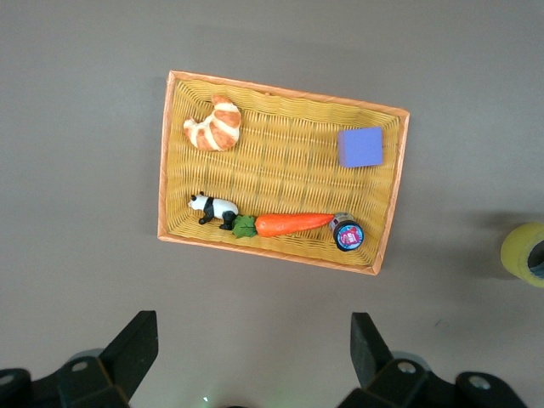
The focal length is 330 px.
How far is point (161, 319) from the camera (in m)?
0.67
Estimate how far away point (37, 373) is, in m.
0.70
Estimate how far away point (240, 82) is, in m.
0.53
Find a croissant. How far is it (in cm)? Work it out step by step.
Pixel: (216, 133)
Edges: (195, 146), (237, 107)
Size in pixels = √((237 − 195)² + (146 − 107)²) = 57 px
True size ≈ 9.7 cm
Distance = focal length × true size / size in pixels = 330 × 9.7 / 57 = 56.2 cm
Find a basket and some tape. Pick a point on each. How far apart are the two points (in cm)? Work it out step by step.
Basket: at (282, 169), depth ≈ 60.7 cm
Tape: at (522, 251), depth ≈ 57.0 cm
Gap in the image plane ≈ 44.3 cm
Depth gap = 60.7 − 57.0 = 3.7 cm
Total distance = √(gap in the image plane² + depth gap²) = √(44.3² + 3.7²) = 44.5 cm
